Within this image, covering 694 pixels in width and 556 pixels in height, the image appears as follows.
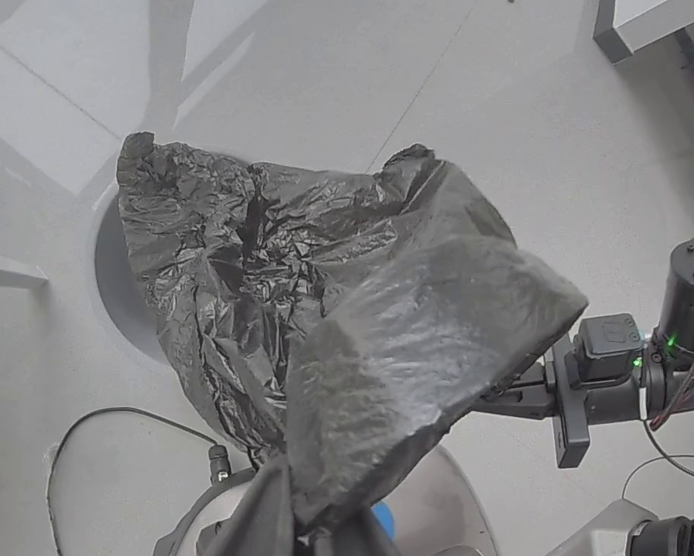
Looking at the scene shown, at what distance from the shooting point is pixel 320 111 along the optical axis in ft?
2.223

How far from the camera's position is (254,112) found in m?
0.621

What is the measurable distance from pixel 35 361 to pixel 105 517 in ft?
0.885

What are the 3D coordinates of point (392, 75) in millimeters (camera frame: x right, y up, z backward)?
(102, 416, -757)

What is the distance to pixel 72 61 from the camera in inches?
18.86

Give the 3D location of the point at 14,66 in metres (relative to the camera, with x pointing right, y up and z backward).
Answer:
(-0.517, 0.336, -0.433)

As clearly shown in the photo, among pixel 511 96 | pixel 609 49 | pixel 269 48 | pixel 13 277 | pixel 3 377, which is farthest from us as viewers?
pixel 609 49

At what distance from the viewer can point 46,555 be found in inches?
16.99

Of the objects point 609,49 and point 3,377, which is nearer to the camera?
point 3,377

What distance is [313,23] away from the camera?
681 mm

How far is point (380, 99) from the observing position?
0.739 metres

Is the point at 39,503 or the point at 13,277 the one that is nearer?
the point at 13,277

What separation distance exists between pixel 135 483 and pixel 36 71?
0.673 meters

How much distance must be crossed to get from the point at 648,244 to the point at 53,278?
1.684m

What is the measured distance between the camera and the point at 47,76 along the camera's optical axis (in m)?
0.461

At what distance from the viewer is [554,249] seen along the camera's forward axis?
95.0cm

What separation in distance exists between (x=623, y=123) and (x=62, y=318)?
1.725 metres

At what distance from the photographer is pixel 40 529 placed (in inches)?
17.04

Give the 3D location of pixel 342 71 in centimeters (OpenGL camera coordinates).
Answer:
(0.0, 39.9, -70.4)

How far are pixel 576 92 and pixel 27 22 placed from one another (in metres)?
1.420

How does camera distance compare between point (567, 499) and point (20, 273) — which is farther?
point (567, 499)

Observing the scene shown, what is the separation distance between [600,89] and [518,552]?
1457mm

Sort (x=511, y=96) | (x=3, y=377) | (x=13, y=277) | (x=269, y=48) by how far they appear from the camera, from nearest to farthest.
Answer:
(x=13, y=277) < (x=3, y=377) < (x=269, y=48) < (x=511, y=96)
